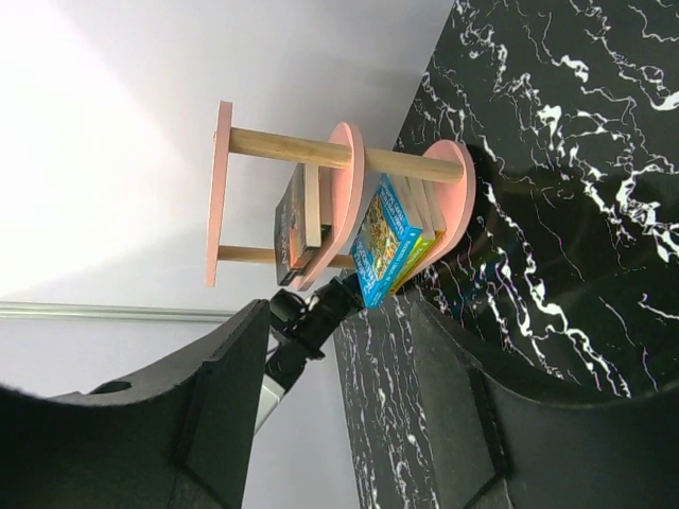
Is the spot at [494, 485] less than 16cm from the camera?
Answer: yes
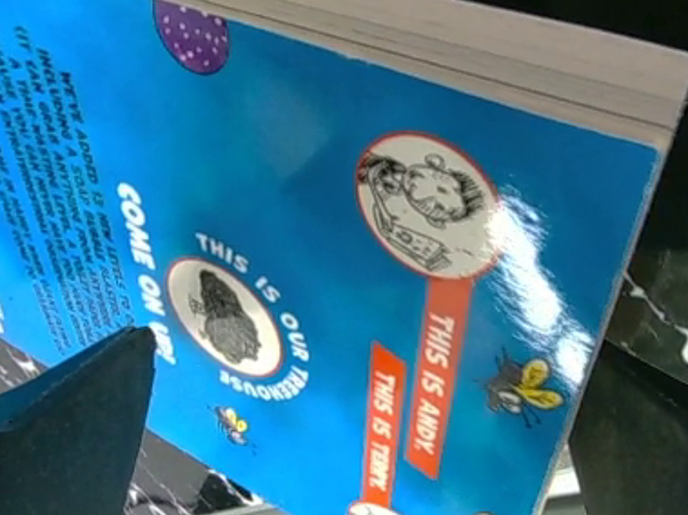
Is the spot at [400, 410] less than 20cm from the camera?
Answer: yes
